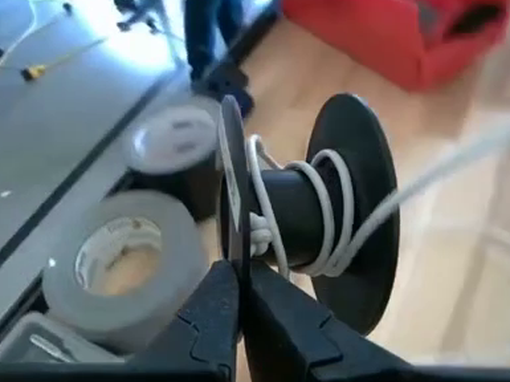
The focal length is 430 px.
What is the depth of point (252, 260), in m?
0.103
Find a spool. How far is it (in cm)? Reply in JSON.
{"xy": [354, 293], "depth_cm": 12.7}
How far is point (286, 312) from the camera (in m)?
0.075
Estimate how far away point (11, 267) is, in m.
1.704
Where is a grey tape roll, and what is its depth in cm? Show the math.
Position in the image: (139, 219)
Edge pixels: (83, 335), (164, 195)
Size in pixels = sqrt((164 - 83)^2 + (335 - 195)^2) = 162 px
Real size: about 13.8 cm
Distance = focal length * real size / size in pixels = 430 * 13.8 / 162 = 36.6 cm
